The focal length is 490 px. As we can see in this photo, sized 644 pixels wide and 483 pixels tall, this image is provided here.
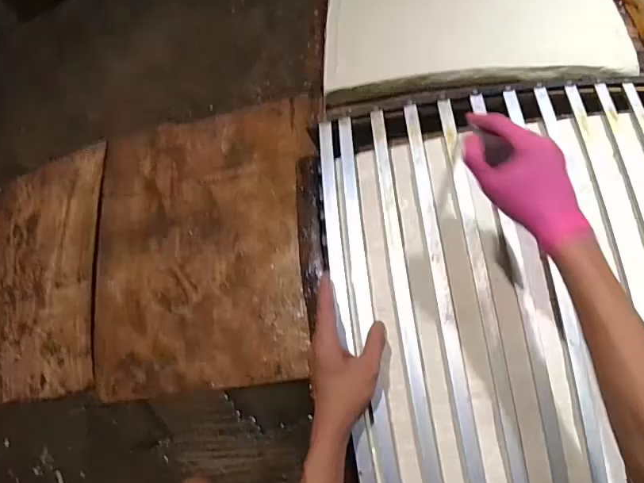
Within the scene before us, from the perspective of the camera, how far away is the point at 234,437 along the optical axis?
80.4 centimetres

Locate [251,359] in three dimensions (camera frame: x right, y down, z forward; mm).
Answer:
(-129, 201, 840)

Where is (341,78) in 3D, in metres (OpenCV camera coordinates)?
(0.018, -0.234, 0.676)

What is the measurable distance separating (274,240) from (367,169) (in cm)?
35.3

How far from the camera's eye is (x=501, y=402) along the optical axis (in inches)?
18.11

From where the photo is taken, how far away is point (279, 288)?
2.885ft

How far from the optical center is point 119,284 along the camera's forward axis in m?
0.97

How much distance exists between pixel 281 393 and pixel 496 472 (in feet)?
1.50

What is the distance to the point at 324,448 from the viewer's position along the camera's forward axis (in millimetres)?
434

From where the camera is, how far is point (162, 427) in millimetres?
837

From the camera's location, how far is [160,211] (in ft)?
3.29

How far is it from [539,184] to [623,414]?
0.20 metres

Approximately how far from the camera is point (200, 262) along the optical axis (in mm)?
945

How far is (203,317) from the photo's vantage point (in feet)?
2.94

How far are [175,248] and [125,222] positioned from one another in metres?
0.16

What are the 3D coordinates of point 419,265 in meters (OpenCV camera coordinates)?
(0.109, 0.027, 0.539)

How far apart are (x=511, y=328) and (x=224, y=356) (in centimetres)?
54.3
